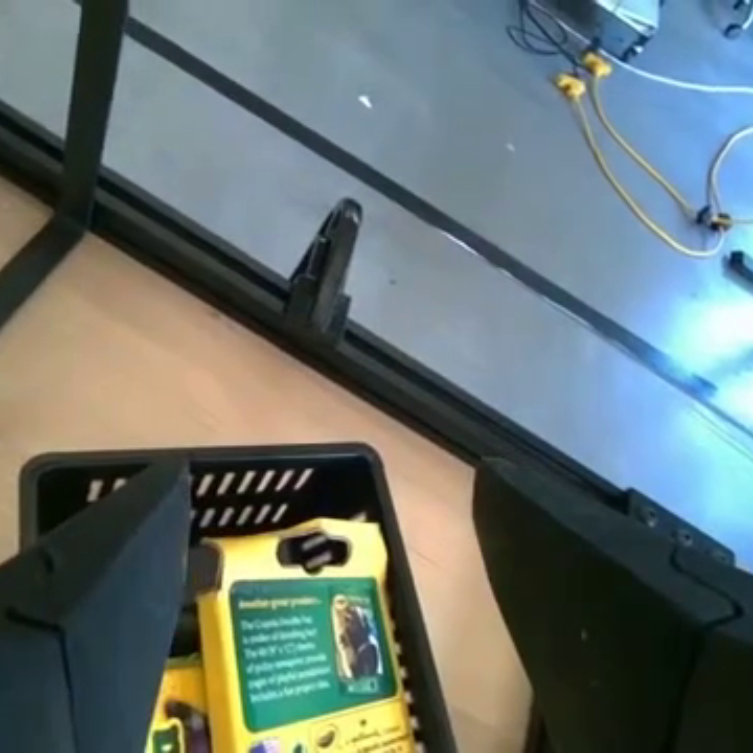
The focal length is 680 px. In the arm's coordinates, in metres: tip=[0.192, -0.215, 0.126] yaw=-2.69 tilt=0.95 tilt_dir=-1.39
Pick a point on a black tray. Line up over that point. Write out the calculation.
Black tray: at (61, 486)
Going straight down, the gripper lands at: (218, 592)
Offset right in the image ≈ -0.041 m
Offset up in the image ≈ 0.031 m
Image right, in the arm's axes = (cos(yaw), sin(yaw)) = (cos(-2.69), sin(-2.69)) = (-0.900, -0.436)
Image up, in the arm's axes = (-sin(yaw), cos(yaw)) = (0.436, -0.900)
Move = offset right · image right + offset up · image up = -0.041 · (-0.900, -0.436) + 0.031 · (0.436, -0.900) = (0.050, -0.010) m
Goal = tip + move = (0.192, -0.215) + (0.050, -0.010) = (0.242, -0.225) m
Length of the move = √(0.050² + (-0.010)²) = 0.051 m
Lined up already (within 0.02 m)? 0.051 ≥ 0.02, so no
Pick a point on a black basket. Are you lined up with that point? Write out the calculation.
Black basket: at (208, 486)
Going straight down, the gripper lands at: (218, 592)
Offset right in the image ≈ 0.004 m
Offset up in the image ≈ 0.041 m
Image right, in the arm's axes = (cos(yaw), sin(yaw)) = (cos(-2.69), sin(-2.69)) = (-0.900, -0.436)
Image up, in the arm's axes = (-sin(yaw), cos(yaw)) = (0.436, -0.900)
Move = offset right · image right + offset up · image up = 0.004 · (-0.900, -0.436) + 0.041 · (0.436, -0.900) = (0.014, -0.039) m
Goal = tip + move = (0.192, -0.215) + (0.014, -0.039) = (0.206, -0.254) m
Length of the move = √(0.014² + (-0.039)²) = 0.041 m
Lined up (within 0.02 m)? 0.041 ≥ 0.02, so no
